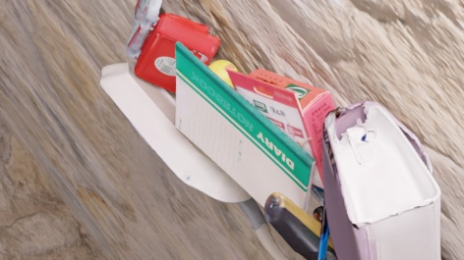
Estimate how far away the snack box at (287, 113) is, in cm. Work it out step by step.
Opposite edges: (227, 71), (320, 182)
Physical size ≈ 15.3 cm
Size in pixels = √((320 - 227)² + (182 - 71)²) = 145 px
Focal length ≈ 900 px
Distance from the camera = focal length · physical size / size in pixels = 900 · 15.3 / 145 = 95.0 cm
